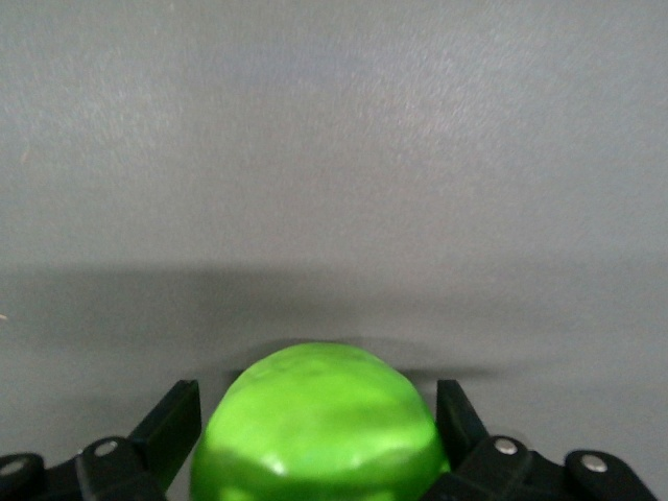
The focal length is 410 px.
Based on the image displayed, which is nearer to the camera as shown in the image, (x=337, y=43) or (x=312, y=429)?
(x=312, y=429)

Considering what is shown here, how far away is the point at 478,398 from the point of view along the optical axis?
0.171m

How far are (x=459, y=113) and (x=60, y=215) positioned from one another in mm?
161

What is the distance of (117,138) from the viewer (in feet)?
0.502

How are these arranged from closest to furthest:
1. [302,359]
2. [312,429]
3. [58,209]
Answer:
[312,429] → [302,359] → [58,209]

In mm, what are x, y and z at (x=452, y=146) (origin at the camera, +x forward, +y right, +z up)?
(158, 45, 41)

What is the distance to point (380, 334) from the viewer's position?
0.544 ft

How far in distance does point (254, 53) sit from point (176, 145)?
0.045 metres

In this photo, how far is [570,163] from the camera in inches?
6.32

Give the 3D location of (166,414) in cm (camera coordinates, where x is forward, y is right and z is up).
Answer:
(12.5, -5.3, -5.1)

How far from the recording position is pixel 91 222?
0.513 feet

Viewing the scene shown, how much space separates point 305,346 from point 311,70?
4.06 inches

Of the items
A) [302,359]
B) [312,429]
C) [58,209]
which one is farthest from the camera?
[58,209]

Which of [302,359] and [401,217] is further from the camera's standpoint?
[401,217]

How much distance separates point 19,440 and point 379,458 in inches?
6.10

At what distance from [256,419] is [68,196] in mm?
113

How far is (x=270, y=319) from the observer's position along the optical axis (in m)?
0.164

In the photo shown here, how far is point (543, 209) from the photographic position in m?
0.162

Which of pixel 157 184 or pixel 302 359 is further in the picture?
pixel 157 184

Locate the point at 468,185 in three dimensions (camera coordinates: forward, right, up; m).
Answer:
(0.160, 0.052, 0.027)

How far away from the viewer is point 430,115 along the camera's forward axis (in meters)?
0.156

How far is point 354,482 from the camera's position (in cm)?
10.9

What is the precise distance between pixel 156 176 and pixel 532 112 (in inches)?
5.87
